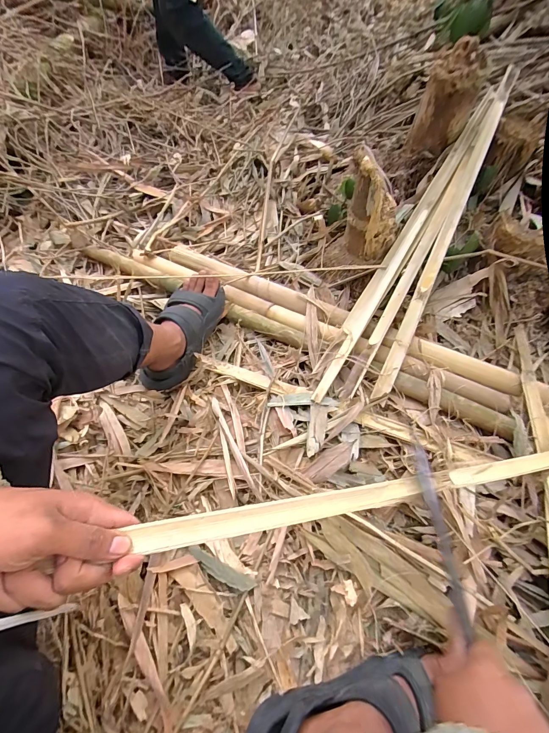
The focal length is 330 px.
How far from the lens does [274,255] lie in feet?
3.103

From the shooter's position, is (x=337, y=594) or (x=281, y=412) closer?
(x=337, y=594)

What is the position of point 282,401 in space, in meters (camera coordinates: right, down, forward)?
(0.015, 0.066, 0.628)

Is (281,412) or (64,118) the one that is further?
(64,118)

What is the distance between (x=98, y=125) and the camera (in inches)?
43.40

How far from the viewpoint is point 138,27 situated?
61.68 inches

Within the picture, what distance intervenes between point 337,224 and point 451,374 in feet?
1.679

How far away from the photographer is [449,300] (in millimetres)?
729

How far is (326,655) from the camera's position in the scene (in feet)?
1.432

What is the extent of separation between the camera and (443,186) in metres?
0.766

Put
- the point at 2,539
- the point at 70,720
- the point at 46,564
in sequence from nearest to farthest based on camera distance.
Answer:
the point at 2,539
the point at 46,564
the point at 70,720

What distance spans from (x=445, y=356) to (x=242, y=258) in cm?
57.6

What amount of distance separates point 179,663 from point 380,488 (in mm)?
339

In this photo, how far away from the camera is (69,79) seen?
45.97 inches

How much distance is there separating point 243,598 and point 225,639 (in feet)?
0.164

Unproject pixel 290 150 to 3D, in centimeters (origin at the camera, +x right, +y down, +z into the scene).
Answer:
(5.6, -76.6, 118.0)

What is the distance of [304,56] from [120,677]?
8.851 ft

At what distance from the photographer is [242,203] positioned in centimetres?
105.3

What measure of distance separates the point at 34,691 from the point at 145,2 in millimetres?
2402

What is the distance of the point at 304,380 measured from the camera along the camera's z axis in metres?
0.694

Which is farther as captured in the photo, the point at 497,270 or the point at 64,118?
the point at 64,118

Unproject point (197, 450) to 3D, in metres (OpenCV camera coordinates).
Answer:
(-0.135, 0.148, 0.584)

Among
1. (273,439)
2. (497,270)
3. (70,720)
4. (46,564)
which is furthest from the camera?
(497,270)
